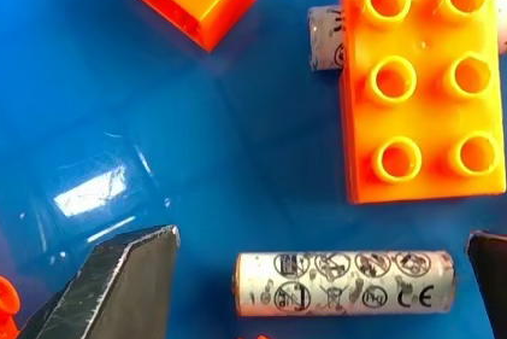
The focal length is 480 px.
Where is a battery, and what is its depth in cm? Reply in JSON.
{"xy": [345, 282], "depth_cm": 9.8}
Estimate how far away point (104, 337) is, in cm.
6.4
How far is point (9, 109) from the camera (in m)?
0.11
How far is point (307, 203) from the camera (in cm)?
11.1
